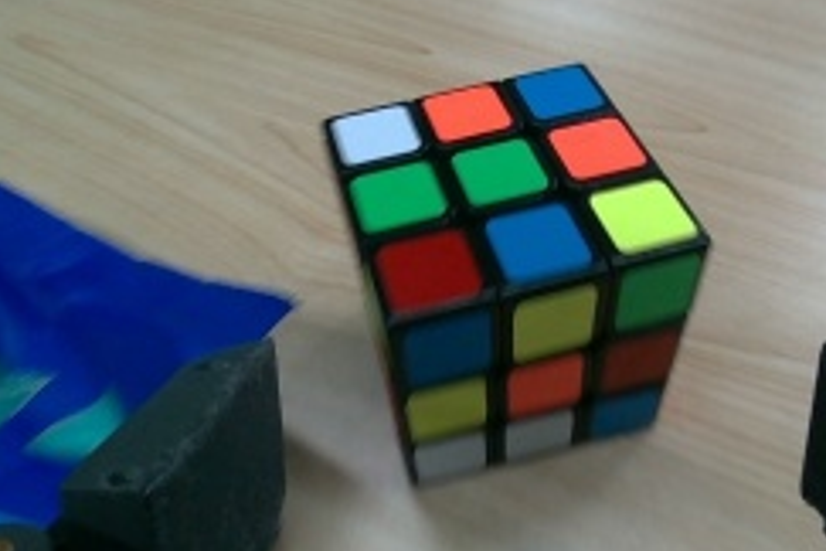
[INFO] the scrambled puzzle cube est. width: 5.4 cm
